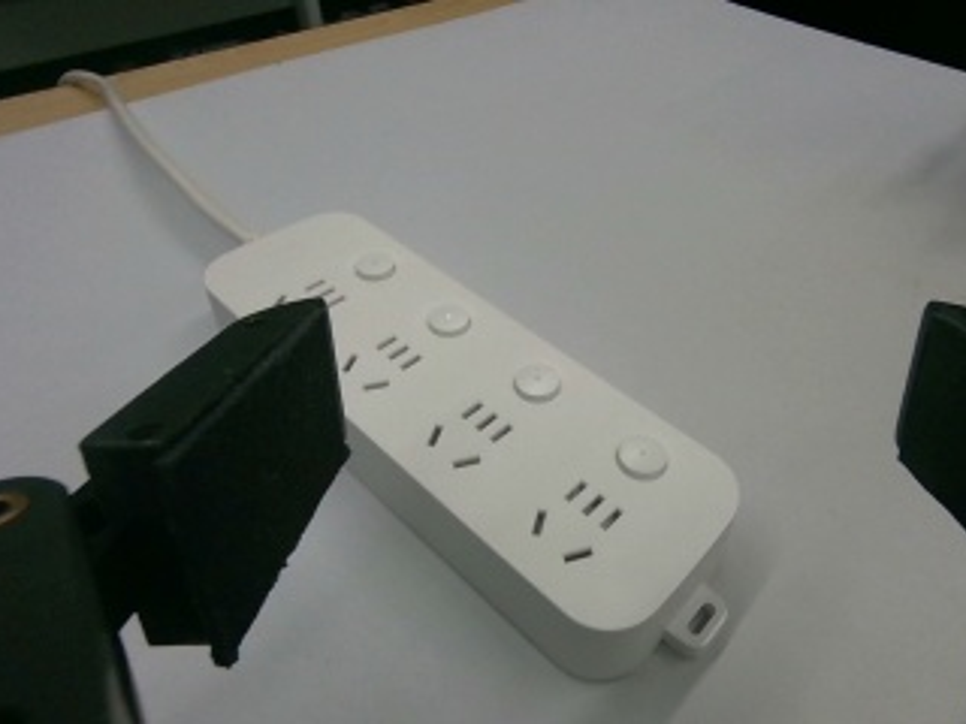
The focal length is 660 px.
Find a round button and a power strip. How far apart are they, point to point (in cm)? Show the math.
Round button: at (641, 457), depth ≈ 19.1 cm
Power strip: at (566, 499), depth ≈ 18.2 cm
Offset in the image plane ≈ 2.4 cm
Depth offset = 19.1 − 18.2 = 0.9 cm
Straight-line distance = √(offset in the image plane² + depth offset²) = √(2.4² + 0.9²) = 2.6 cm
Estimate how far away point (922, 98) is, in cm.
49.1
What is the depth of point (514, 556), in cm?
16.8
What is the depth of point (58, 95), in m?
0.43
